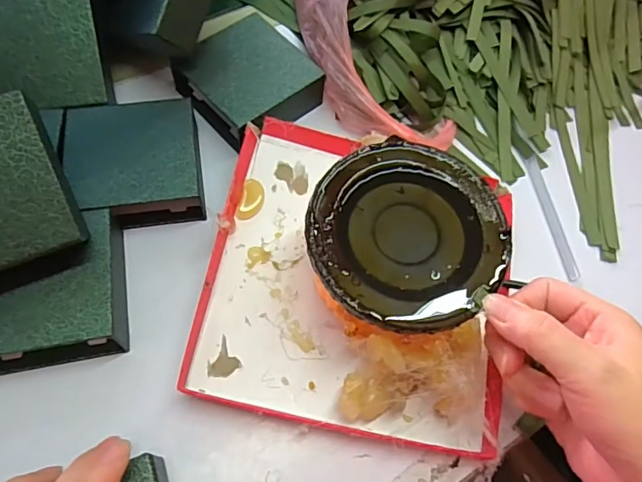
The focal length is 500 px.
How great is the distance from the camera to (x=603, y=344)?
0.820 feet

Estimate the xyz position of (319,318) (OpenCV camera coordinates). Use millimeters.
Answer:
(-1, 52, 336)

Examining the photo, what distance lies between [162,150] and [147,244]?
6.9 cm

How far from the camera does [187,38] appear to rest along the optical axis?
0.37 m

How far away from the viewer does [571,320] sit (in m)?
0.27

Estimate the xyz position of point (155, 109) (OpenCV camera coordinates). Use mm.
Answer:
(-124, -99, 369)

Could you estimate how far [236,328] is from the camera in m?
0.33

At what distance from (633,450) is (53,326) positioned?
1.003 ft

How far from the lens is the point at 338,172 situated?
0.973ft

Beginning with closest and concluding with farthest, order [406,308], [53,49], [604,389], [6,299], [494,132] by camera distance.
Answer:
1. [604,389]
2. [406,308]
3. [6,299]
4. [53,49]
5. [494,132]

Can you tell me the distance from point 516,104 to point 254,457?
1.139 ft

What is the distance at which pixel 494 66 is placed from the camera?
43.3cm

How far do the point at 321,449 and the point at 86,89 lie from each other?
1.012 feet

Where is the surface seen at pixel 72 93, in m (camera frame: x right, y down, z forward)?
(-0.189, -0.112, 0.373)

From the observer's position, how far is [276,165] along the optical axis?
37.4 cm

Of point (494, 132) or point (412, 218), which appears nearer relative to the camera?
point (412, 218)

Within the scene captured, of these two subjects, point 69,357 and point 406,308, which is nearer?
point 406,308

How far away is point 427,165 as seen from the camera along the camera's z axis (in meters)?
0.30

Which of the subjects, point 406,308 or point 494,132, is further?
point 494,132

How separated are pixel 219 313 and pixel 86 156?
0.15m

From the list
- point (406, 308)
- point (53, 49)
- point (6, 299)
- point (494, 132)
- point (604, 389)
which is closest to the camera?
point (604, 389)

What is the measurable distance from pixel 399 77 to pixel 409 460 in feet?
0.93

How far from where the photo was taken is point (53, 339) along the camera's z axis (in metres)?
0.29
